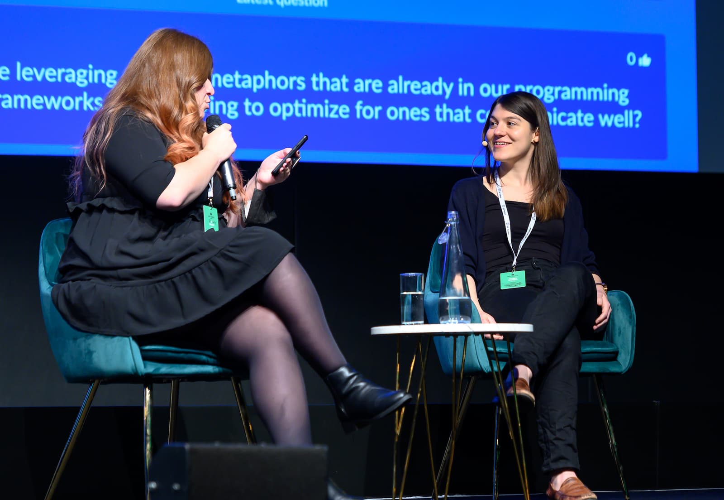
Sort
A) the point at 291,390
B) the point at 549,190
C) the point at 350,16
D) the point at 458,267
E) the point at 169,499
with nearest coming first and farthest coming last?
the point at 169,499
the point at 291,390
the point at 458,267
the point at 549,190
the point at 350,16

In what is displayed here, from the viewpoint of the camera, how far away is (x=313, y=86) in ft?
22.3

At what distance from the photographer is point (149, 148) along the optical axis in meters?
3.92

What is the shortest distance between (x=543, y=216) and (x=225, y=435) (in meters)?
1.32

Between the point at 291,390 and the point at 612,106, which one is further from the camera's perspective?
the point at 612,106

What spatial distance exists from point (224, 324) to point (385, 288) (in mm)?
3676

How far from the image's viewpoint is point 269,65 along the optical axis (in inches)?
265

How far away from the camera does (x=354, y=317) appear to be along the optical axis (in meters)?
7.37

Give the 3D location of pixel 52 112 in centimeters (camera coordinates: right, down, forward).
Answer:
(-117, -52, 638)

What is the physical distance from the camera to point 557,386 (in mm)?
4645

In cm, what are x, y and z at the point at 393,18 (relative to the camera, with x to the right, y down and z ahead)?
(13, -96, 698)

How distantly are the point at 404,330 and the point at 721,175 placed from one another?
164 inches

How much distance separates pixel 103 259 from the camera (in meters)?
3.85

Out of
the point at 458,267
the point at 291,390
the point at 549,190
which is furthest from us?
the point at 549,190

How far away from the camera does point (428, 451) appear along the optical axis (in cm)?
587

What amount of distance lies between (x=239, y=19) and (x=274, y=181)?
2.26m

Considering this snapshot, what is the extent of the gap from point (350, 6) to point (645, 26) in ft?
4.38

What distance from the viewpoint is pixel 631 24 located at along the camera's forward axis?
7.29 meters

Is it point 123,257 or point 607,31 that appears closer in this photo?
point 123,257

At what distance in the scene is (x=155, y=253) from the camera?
12.5 ft

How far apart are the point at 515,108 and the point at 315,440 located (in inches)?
53.5

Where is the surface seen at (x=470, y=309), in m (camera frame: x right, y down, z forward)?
(0.27, 0.15, 4.25)
